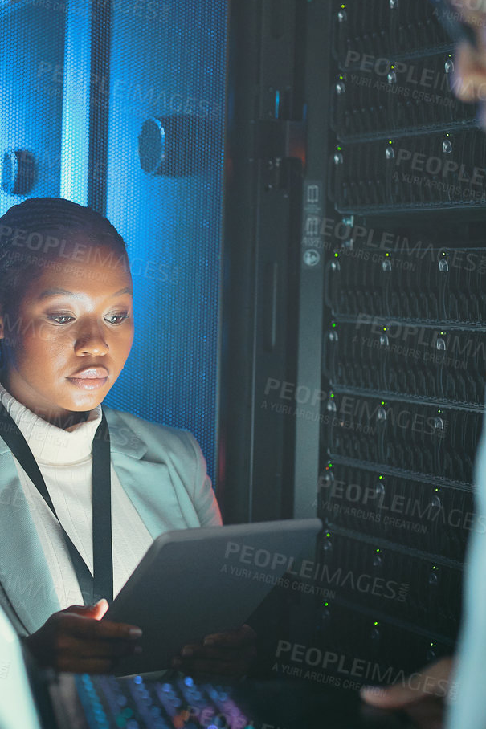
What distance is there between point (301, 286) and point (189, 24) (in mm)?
443

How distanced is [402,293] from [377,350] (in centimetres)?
9

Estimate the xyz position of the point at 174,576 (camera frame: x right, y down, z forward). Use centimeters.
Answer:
(-9, 26, 132)

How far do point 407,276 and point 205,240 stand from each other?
34cm

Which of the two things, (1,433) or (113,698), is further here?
(1,433)

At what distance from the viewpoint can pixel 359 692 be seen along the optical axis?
120 centimetres

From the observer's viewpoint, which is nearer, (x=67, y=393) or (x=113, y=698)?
(x=113, y=698)

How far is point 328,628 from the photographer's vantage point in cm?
161

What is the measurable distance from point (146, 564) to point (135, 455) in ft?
1.30

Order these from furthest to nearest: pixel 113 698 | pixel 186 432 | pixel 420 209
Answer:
pixel 186 432, pixel 420 209, pixel 113 698

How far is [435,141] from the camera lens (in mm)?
1391

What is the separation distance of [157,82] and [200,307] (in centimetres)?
35

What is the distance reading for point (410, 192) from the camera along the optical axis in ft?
4.69

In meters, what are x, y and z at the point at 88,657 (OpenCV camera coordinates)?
(-0.20, 0.39, 1.39)

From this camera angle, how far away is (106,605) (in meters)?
1.52

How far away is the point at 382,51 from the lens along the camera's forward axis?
4.77 feet

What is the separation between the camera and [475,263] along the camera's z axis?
1.36 meters

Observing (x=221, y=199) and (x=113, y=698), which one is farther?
(x=221, y=199)

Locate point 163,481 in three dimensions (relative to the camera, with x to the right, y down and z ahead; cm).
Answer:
(-13, 19, 168)

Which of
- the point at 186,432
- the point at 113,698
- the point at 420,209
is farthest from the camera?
the point at 186,432

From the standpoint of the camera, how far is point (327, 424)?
161cm

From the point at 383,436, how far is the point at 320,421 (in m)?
0.13

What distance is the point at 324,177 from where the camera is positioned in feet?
5.18
